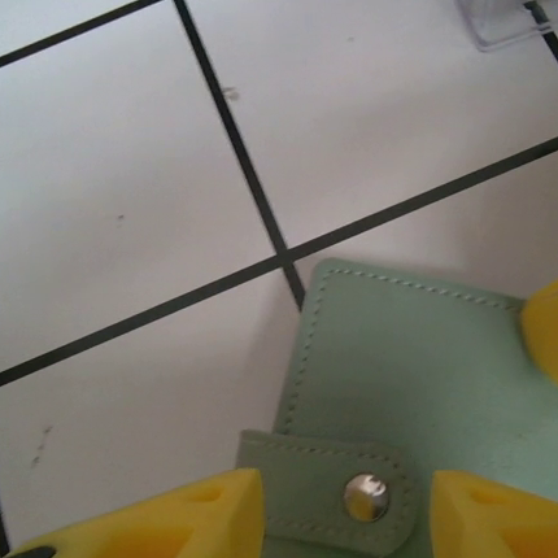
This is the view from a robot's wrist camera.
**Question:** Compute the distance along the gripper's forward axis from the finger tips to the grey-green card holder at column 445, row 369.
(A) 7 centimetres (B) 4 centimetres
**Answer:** (B) 4 centimetres

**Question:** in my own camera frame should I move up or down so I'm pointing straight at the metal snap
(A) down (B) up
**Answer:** (A) down

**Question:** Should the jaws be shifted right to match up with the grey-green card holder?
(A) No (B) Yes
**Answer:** (B) Yes

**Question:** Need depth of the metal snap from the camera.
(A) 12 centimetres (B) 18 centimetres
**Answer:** (A) 12 centimetres

